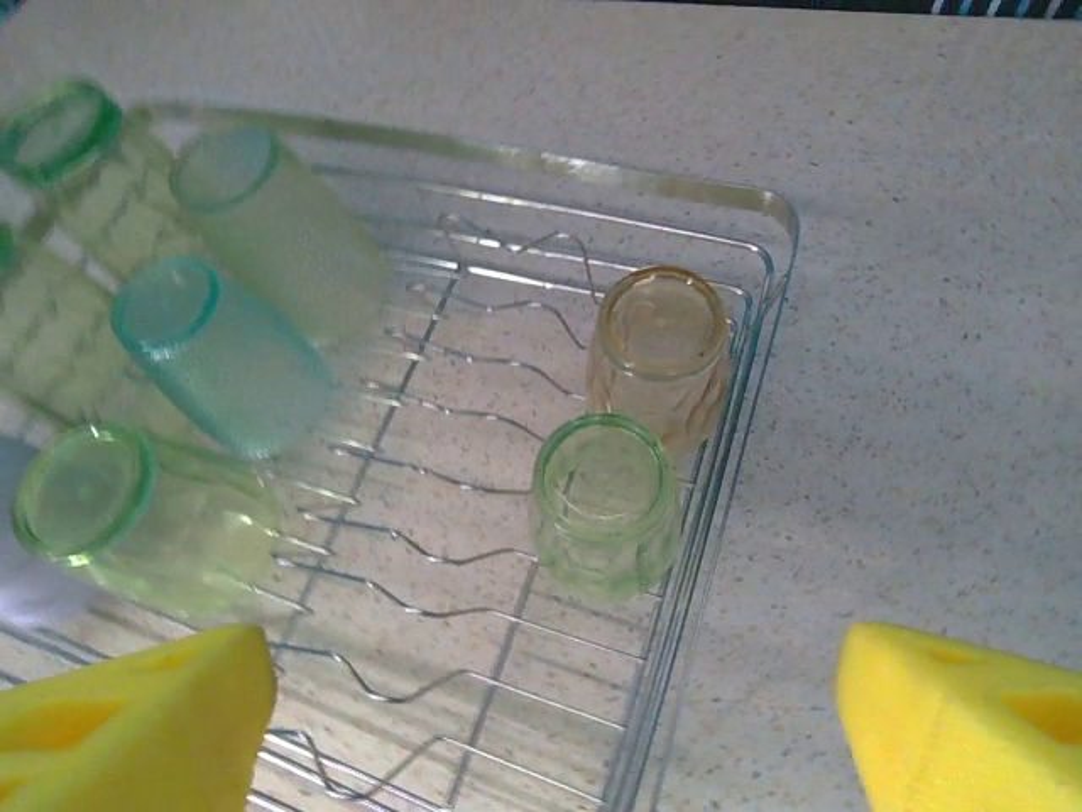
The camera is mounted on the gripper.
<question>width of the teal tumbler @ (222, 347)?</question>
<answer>I'd put it at 6.7 centimeters.</answer>
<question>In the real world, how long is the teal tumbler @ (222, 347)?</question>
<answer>About 11.3 centimeters, I think.</answer>
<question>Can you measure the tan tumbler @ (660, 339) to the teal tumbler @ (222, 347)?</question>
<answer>Around 20.1 centimeters.</answer>
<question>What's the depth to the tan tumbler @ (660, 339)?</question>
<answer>It's 28.4 centimeters away.</answer>
